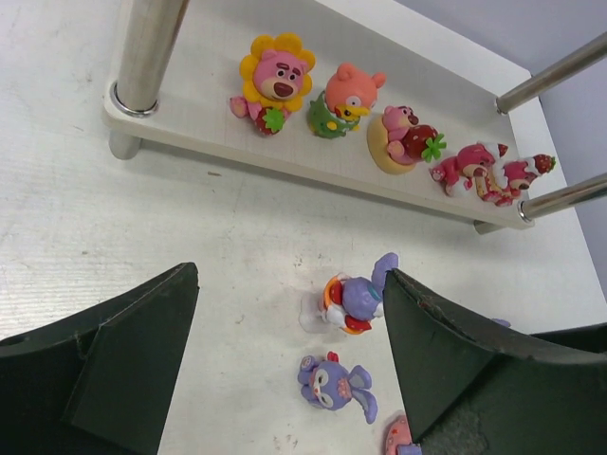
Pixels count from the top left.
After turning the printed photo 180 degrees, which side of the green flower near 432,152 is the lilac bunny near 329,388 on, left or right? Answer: right
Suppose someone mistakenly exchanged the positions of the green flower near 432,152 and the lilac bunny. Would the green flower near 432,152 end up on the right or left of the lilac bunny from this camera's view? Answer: left
